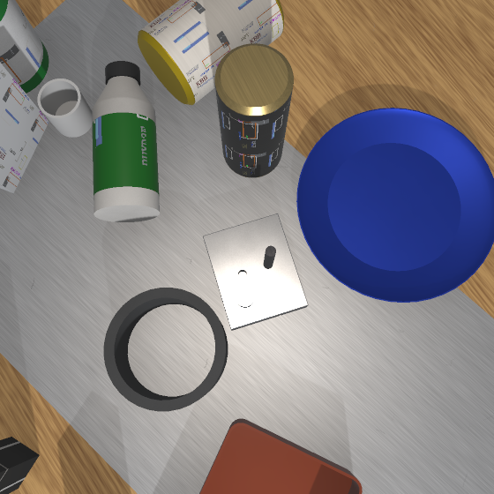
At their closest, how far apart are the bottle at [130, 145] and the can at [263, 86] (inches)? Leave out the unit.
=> 2
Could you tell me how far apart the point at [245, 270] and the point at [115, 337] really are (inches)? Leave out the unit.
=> 5
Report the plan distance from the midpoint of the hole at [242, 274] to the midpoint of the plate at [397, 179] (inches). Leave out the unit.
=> 6
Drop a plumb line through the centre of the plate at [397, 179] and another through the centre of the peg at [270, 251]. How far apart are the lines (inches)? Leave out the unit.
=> 5
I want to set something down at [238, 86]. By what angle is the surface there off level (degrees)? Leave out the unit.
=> 0
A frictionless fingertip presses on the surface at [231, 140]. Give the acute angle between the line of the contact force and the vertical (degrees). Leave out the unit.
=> 90
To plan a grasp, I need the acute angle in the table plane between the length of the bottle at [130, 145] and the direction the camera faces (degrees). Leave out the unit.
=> 4
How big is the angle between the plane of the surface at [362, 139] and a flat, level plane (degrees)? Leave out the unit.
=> 19
